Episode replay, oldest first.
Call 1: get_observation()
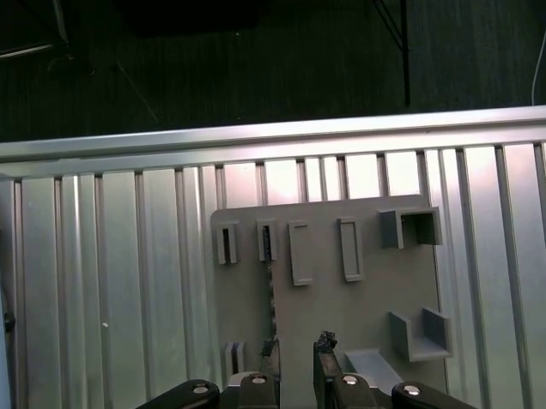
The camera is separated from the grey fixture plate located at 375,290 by 13 in.
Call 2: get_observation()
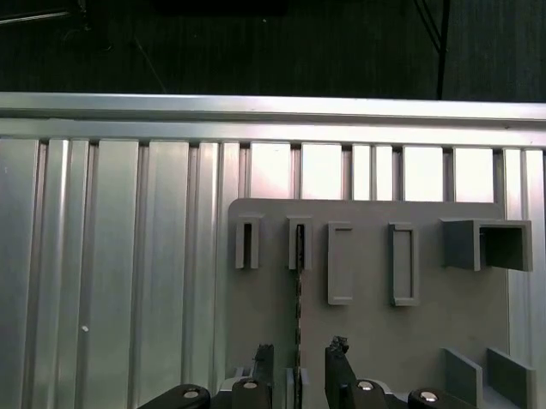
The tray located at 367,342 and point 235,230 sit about 5 in from each other.
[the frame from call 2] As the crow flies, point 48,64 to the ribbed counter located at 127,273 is 46 in.
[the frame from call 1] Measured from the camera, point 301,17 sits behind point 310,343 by 34 in.
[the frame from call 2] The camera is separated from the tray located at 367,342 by 10 in.
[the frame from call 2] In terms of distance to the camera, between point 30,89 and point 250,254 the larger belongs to point 30,89.
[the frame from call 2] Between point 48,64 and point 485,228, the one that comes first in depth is point 485,228.
